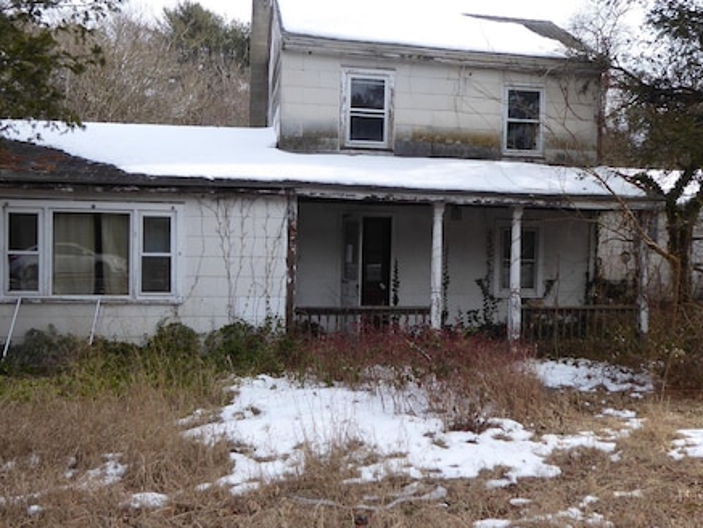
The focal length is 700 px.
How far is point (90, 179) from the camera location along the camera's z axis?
34.6ft

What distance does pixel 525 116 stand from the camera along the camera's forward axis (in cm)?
1371

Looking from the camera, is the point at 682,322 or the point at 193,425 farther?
the point at 682,322

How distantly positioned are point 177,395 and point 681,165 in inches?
320

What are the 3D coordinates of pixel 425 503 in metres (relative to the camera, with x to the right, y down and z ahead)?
(0.55, 1.78, 5.14)

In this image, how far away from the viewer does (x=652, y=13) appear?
425 inches

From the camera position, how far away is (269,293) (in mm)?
11502

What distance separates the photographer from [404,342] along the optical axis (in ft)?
29.6

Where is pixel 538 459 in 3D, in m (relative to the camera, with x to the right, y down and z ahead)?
(1.66, 1.74, 6.11)

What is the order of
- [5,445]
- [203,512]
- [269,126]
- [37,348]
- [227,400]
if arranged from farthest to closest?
[269,126]
[37,348]
[227,400]
[5,445]
[203,512]

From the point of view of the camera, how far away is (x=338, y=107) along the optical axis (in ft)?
42.8

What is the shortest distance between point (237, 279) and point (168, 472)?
5974 millimetres

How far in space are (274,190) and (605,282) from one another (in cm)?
754

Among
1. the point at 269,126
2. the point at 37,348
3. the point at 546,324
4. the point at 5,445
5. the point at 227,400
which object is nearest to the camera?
the point at 5,445

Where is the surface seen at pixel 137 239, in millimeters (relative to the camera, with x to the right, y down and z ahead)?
(-3356, -392, 11113)

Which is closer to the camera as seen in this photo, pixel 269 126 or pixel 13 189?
pixel 13 189

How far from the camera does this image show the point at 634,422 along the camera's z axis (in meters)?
7.50

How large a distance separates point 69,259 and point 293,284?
3481 millimetres

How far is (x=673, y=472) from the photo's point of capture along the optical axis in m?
5.76

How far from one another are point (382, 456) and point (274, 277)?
5.74 metres

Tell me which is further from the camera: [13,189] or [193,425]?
[13,189]

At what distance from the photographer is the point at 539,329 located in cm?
1258

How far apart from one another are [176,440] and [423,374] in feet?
10.4
